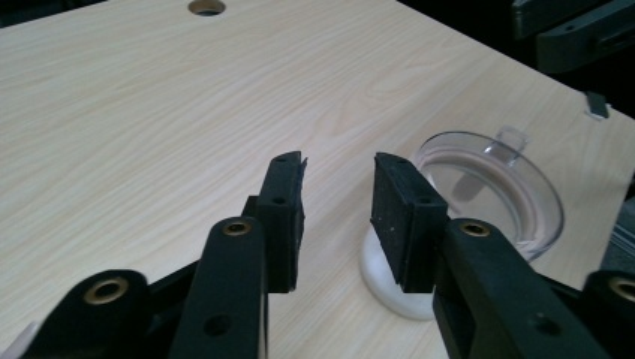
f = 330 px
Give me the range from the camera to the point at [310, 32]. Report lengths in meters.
0.426 m
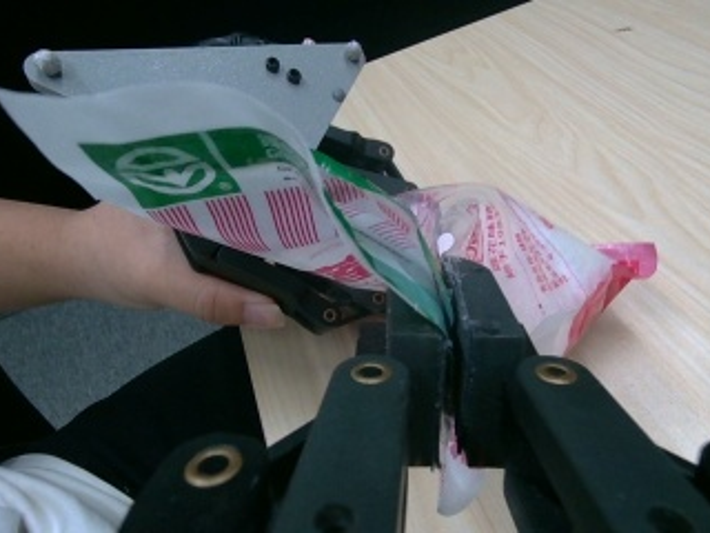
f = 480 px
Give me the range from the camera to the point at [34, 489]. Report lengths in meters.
0.255 m
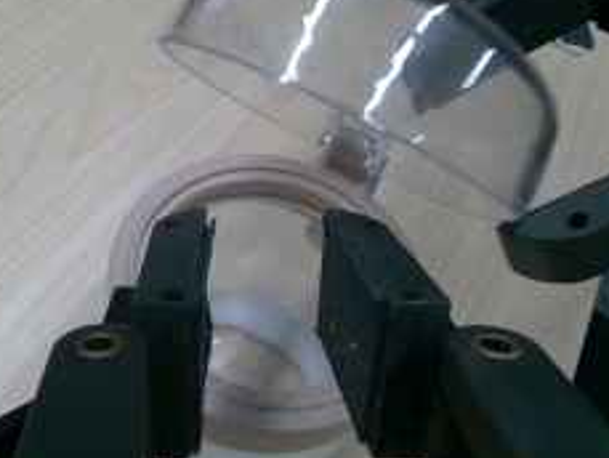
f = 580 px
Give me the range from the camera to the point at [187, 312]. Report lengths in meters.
0.078 m
